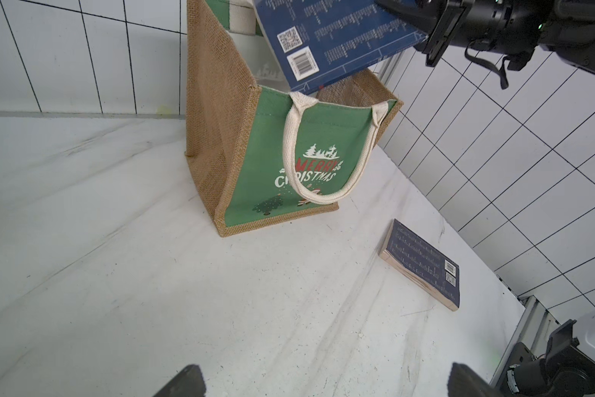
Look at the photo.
1. From the gripper's perspective, how far above or below its aim is the bag at <260, 132>? Measure in mm. Reply in plain English.
Offset is 50 millimetres up.
2. For this image, determine the depth of the bag at <260, 132>. Measure in mm. Reply in plain English.
It's roughly 285 millimetres from the lens.
3. what's the side-to-side gap from the fingers to the blue book at <326, 37>
Measure in mm. Reply in plain English.
Just about 7 millimetres to the right.
4. distance camera the blue book at <326, 37>
Measure in mm. Reply in plain English.
I'd estimate 314 millimetres.
